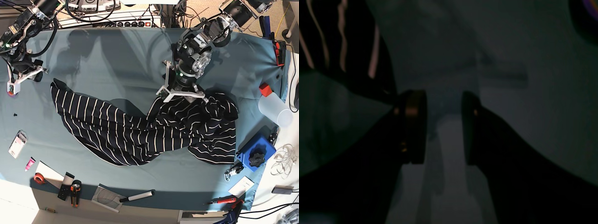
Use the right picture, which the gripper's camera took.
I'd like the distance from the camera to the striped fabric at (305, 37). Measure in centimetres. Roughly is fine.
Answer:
15 centimetres
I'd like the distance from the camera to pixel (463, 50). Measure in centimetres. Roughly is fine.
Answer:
15 centimetres
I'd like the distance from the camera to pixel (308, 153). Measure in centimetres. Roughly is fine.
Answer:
15 centimetres
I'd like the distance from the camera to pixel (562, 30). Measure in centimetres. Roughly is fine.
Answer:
15 centimetres
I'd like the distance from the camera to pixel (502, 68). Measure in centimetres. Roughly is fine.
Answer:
15 centimetres
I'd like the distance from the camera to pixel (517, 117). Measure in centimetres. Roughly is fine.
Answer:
15 centimetres
